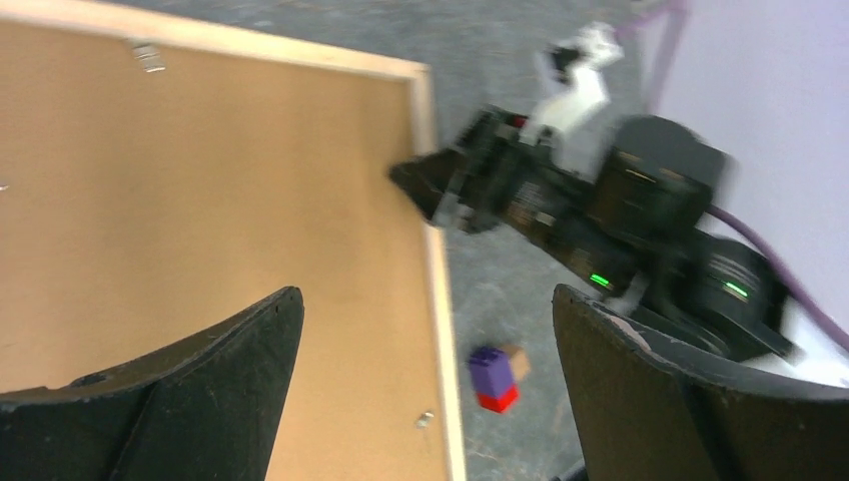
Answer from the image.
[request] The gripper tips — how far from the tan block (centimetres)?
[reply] 36.3
